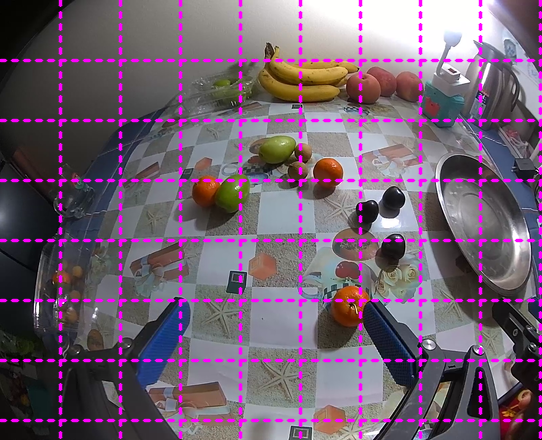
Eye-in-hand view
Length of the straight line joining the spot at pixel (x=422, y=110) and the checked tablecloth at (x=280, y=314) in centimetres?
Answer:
About 50.8 cm
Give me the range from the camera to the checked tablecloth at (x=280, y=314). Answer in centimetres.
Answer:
About 19.9 cm
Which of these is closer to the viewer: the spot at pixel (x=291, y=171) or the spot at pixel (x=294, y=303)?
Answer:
The spot at pixel (x=294, y=303)
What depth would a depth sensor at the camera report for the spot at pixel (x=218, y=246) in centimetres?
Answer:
About 24.4 cm
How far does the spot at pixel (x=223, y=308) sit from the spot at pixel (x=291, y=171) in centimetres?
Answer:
About 18.4 cm
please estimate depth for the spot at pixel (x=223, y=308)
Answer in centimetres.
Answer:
About 20.9 cm
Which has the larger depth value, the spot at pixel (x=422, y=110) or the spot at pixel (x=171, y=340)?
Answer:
The spot at pixel (x=422, y=110)
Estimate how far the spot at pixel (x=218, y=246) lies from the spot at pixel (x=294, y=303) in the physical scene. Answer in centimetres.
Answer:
About 11.2 cm
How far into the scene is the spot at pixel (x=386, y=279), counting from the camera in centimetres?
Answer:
About 19.8 cm
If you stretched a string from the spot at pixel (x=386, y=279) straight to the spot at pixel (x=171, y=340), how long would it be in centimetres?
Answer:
About 20.5 cm
